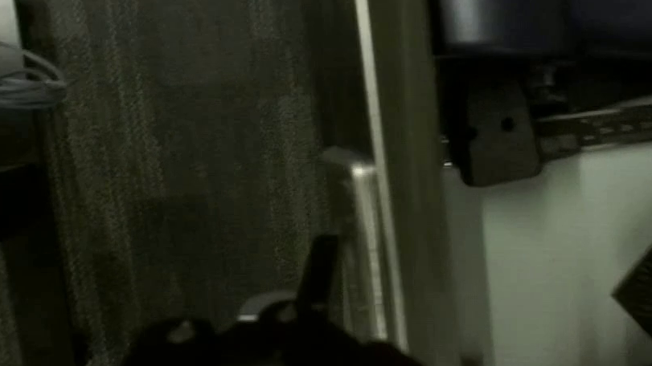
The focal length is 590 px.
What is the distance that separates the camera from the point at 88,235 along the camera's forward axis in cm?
100.5

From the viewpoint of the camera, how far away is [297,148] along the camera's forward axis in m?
1.050

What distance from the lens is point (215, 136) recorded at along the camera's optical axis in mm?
1019

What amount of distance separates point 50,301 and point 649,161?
36.09 inches

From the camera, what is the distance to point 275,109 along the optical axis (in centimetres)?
103.3

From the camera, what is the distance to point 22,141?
0.931 meters

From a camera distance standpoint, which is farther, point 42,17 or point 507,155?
point 42,17

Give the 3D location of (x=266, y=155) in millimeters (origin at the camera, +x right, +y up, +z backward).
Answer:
(-101, 48, -1040)

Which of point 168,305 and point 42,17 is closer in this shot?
point 42,17

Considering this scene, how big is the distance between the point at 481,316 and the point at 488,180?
0.060 metres

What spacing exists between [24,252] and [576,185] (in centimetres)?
88.6

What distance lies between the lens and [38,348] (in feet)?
3.129

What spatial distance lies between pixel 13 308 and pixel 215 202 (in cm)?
33.0

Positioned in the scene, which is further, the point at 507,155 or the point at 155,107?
the point at 155,107

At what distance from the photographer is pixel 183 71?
3.265 ft

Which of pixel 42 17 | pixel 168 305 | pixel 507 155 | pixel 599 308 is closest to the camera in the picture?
pixel 507 155

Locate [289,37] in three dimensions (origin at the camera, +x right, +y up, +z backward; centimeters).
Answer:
(-6.0, 25.1, -102.1)

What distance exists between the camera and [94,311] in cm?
102.6

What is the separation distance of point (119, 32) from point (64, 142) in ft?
0.635

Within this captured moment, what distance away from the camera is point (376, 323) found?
151 mm

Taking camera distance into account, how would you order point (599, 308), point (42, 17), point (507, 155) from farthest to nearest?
point (42, 17) → point (599, 308) → point (507, 155)

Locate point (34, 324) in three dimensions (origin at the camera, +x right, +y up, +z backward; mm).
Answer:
(-435, -214, -948)

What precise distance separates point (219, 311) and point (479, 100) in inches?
36.14
